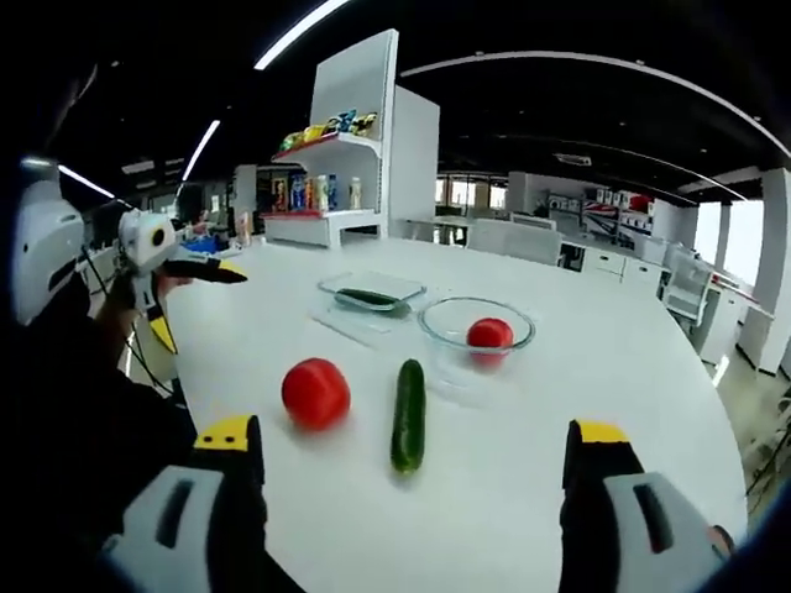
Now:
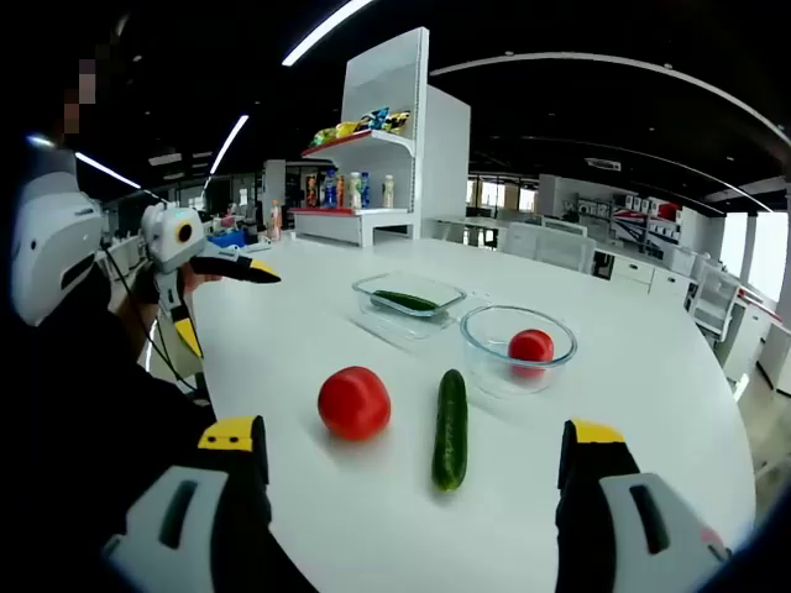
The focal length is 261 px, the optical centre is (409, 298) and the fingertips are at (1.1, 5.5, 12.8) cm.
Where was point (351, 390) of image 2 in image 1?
[310, 379]
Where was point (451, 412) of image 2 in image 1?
[408, 398]
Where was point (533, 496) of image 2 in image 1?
[493, 476]
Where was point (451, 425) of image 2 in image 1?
[407, 410]
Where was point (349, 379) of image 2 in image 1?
[308, 370]
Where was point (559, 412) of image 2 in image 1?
[519, 395]
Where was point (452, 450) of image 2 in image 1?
[408, 433]
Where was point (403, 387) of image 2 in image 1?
[364, 378]
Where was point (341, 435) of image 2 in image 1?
[303, 423]
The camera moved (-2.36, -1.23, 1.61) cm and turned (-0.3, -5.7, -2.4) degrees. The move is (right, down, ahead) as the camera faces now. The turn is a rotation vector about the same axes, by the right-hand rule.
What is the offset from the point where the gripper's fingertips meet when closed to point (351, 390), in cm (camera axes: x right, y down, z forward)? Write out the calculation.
Match in image 1: (310, 379)
Lens distortion: too large to triangulate
Depth: about 22.7 cm
Right of the camera: about -5.3 cm
Down from the camera: about 8.5 cm
Offset = (right, down, depth) - fingertips = (-5.3, 8.5, 22.7) - (1.1, 5.5, 12.8) = (-6.4, 3.0, 9.9) cm
Would closing now pinch that exact spot? no
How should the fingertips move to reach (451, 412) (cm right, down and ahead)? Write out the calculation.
Match in image 1: (408, 398)
Lens distortion: too large to triangulate
Depth: about 24.7 cm
Right of the camera: about 4.4 cm
Down from the camera: about 11.7 cm
Offset = (right, down, depth) - fingertips = (4.4, 11.7, 24.7) - (1.1, 5.5, 12.8) = (3.3, 6.2, 11.9) cm
Would closing now pinch that exact spot? no
